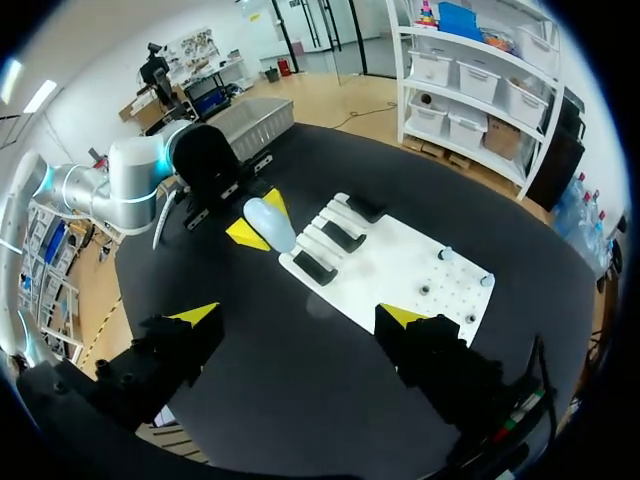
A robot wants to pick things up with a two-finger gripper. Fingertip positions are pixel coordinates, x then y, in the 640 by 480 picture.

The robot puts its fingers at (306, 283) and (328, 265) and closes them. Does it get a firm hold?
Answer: Yes

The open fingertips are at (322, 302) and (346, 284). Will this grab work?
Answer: No

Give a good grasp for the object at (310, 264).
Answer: [[306, 285], [327, 260]]

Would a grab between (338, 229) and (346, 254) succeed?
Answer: No

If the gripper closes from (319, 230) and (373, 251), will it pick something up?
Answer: Yes

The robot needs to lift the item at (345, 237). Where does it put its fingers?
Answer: [[335, 252], [353, 231]]

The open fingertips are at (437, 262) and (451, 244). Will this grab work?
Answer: Yes

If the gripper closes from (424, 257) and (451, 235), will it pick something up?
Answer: No

